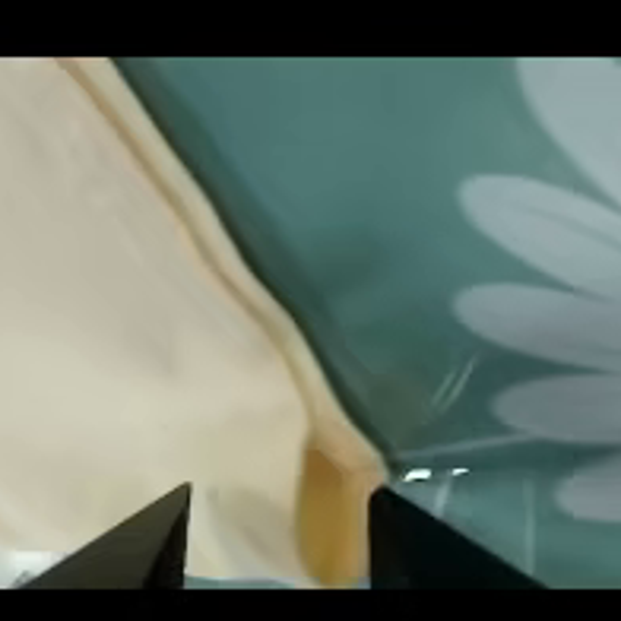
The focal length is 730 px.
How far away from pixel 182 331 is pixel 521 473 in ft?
0.29

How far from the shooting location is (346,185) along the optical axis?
141mm

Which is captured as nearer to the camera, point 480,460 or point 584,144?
point 584,144

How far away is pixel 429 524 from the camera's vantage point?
162 millimetres

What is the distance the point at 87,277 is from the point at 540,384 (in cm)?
11.7

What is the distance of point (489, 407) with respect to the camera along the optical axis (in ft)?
0.51

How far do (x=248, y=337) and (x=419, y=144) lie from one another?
0.221 feet

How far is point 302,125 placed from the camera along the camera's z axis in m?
0.14

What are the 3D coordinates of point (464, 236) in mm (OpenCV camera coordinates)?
(28, -13, 135)

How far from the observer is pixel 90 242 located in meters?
0.18

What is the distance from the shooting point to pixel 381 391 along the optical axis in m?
0.17

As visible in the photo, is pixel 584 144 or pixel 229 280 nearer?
pixel 584 144

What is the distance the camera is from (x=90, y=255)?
186 millimetres

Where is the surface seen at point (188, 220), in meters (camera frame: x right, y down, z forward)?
(-0.027, -0.020, 0.164)

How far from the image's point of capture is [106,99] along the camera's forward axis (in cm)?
15.5

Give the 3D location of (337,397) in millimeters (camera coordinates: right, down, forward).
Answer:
(6, 21, 174)

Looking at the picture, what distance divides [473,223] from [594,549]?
0.08 m

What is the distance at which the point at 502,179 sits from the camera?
126mm

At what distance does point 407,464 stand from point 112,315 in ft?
0.29

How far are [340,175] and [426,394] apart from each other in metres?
0.05

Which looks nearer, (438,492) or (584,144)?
(584,144)
